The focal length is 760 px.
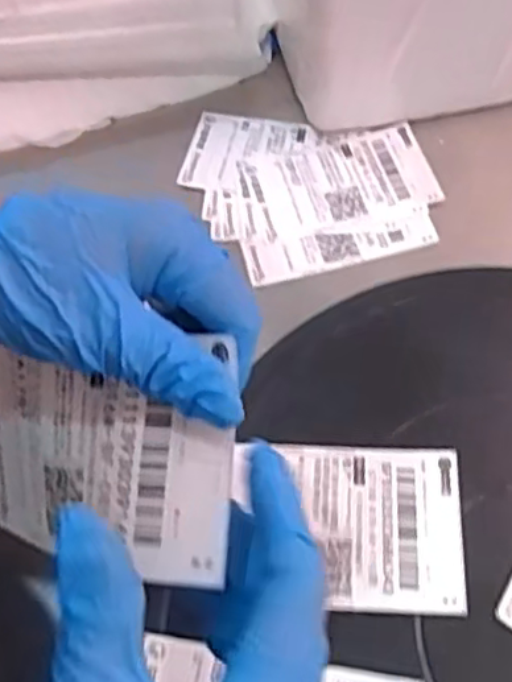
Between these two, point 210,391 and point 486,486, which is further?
point 486,486

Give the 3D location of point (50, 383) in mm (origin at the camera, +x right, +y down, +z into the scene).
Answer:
(-73, 13, 294)

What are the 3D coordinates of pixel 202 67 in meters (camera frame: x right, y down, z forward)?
(-0.043, -0.214, 0.572)

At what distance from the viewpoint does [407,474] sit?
42.3cm

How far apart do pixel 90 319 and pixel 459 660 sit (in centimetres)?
25.0

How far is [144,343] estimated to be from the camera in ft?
0.830

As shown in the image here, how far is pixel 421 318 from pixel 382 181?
4.80 inches

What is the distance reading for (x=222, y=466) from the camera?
260 mm

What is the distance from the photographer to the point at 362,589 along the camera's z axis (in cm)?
40.0

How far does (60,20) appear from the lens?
1.689 ft

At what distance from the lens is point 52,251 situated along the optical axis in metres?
0.253

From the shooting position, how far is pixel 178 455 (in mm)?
265

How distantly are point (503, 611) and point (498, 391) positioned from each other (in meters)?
0.113

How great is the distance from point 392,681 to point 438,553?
6.0 centimetres

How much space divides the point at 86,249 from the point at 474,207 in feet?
1.111

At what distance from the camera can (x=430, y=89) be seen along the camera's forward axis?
1.734ft

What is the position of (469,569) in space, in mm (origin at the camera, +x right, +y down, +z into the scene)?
(108, 111, 401)

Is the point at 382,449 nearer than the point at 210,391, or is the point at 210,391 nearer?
the point at 210,391

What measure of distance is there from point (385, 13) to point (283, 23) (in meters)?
0.141

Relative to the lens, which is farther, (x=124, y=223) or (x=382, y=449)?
(x=382, y=449)

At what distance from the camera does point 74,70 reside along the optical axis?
0.558 m
